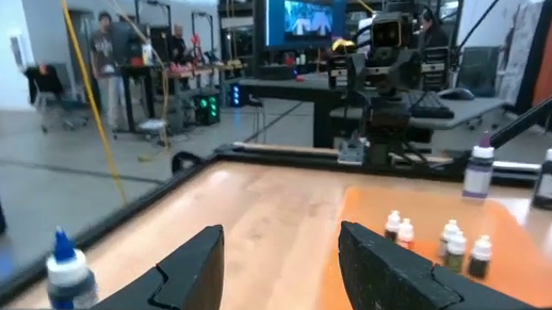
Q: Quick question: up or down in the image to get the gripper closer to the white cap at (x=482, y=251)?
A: down
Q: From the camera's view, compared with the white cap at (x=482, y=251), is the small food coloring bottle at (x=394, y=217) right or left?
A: left
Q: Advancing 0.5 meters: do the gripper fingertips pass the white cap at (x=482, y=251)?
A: yes
